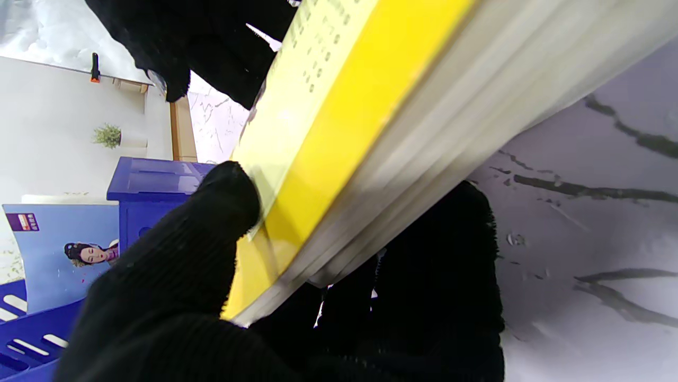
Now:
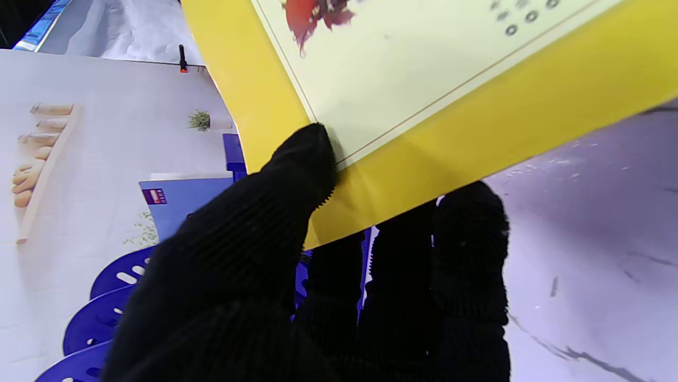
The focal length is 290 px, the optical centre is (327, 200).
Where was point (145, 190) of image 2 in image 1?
[10, 214]
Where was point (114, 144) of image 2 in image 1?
out of view
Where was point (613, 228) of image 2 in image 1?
hidden
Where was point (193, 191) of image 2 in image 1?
[74, 218]
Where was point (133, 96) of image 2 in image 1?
[24, 101]
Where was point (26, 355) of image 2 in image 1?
out of view
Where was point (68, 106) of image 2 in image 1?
out of view
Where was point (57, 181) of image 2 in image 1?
out of view
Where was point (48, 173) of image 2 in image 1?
out of view
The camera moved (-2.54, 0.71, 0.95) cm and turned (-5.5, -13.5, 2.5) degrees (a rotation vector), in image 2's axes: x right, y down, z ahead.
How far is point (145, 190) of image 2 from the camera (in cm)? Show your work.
Match in image 1: (10, 214)
Lens distortion: too large to triangulate
Depth by eye ≈ 32.2 cm
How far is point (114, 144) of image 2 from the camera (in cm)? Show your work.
Match in image 1: out of view, so can't triangulate
Depth by eye ≈ 77.6 cm
